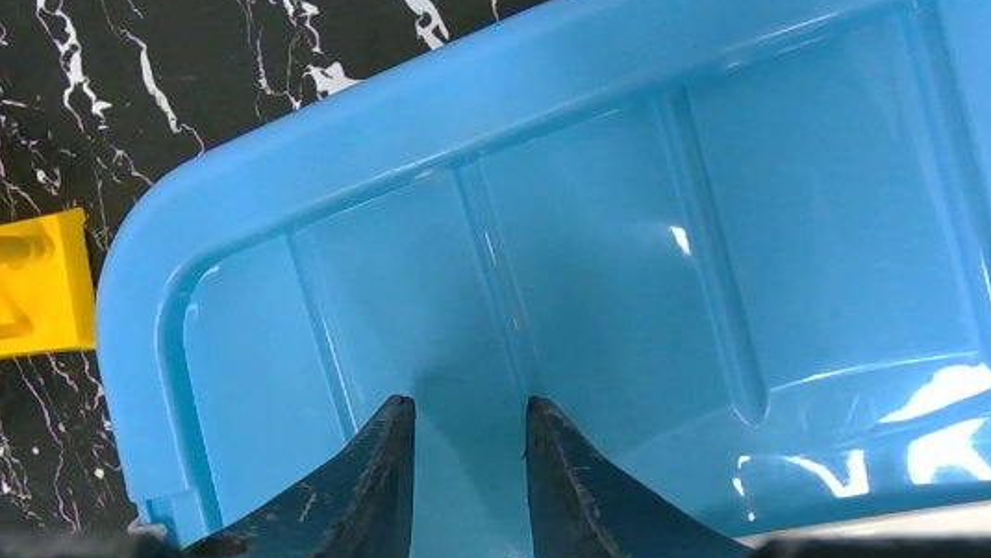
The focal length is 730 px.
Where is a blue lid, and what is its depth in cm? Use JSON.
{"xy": [730, 202], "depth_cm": 13.0}
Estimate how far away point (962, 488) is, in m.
0.13
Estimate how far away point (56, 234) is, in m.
0.39
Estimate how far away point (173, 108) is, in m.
0.38
